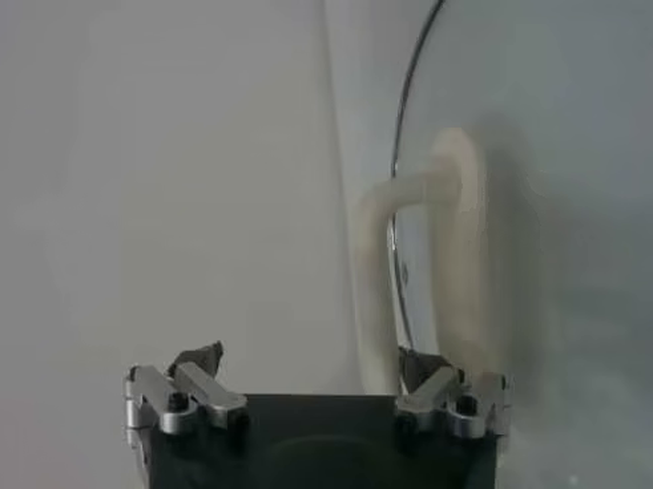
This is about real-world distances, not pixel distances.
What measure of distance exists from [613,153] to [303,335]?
439 millimetres

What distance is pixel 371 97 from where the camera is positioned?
1.166ft

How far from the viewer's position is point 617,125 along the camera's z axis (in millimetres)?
139

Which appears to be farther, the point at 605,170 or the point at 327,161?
the point at 327,161

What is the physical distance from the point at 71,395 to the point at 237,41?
0.461 meters

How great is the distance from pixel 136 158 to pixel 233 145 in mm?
108

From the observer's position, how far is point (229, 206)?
1.622 feet

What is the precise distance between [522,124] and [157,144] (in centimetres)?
39.7

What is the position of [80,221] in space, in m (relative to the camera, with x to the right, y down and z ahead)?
(-0.278, -0.026, 0.473)

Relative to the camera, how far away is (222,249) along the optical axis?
0.503 meters

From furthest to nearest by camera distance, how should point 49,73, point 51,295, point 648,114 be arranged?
1. point 51,295
2. point 49,73
3. point 648,114

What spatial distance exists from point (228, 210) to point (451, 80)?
12.76 inches

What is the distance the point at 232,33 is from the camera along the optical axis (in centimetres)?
45.9

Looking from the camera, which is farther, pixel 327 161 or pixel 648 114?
pixel 327 161

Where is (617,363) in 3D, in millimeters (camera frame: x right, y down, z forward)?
(97, 40, 153)

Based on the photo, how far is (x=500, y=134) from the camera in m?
0.217

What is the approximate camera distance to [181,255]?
19.58 inches

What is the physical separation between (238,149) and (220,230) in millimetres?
94

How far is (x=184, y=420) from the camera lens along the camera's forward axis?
0.458ft

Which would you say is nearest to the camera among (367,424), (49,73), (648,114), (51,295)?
(648,114)

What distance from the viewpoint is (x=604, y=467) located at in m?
0.166

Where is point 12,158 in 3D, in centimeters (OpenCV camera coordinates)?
(-34.3, -9.4, 44.9)

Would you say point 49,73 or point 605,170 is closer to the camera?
point 605,170
